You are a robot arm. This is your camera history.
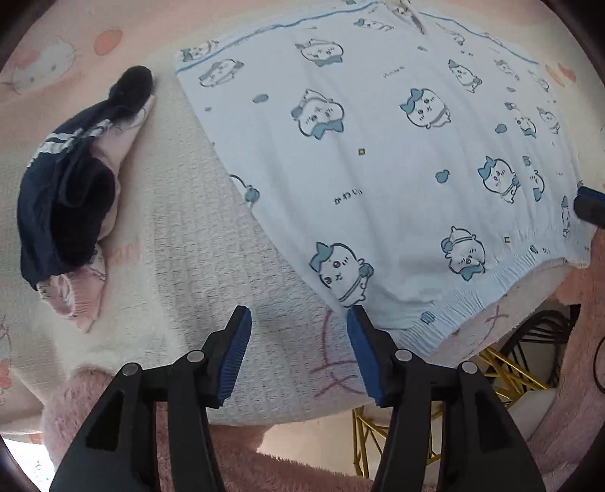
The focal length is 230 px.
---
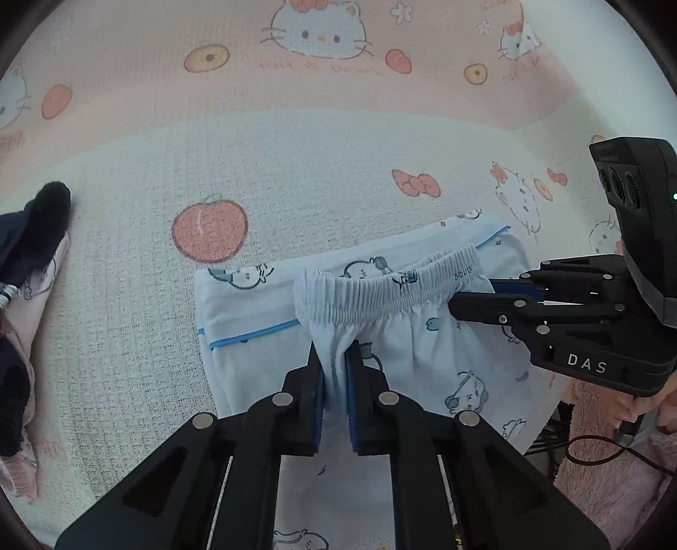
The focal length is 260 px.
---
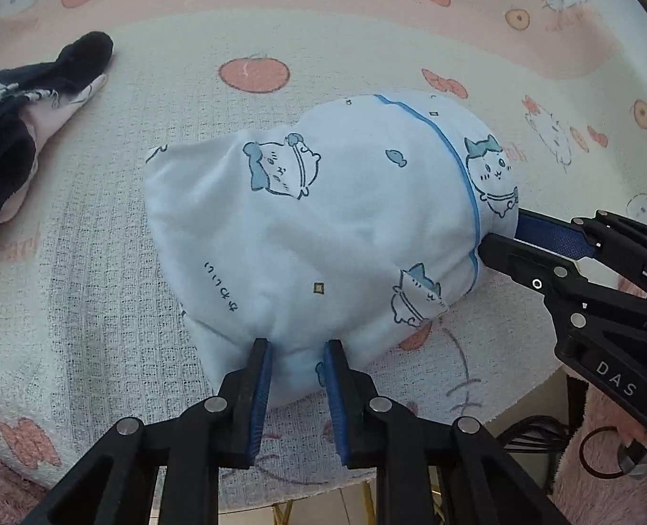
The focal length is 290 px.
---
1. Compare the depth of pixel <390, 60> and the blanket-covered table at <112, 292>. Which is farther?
My answer is pixel <390, 60>.
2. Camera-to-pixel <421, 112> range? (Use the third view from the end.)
Around 12.3 cm.
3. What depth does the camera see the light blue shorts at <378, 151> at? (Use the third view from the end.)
12.3 cm.
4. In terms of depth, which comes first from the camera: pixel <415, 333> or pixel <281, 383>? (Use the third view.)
Pixel <281, 383>, by the look of it.
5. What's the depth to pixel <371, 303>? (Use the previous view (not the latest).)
Roughly 12.2 cm from the viewpoint.
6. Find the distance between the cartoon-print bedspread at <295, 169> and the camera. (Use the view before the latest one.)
20.3 cm, roughly.
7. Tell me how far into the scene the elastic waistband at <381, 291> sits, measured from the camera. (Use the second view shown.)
Depth: 12.4 cm.
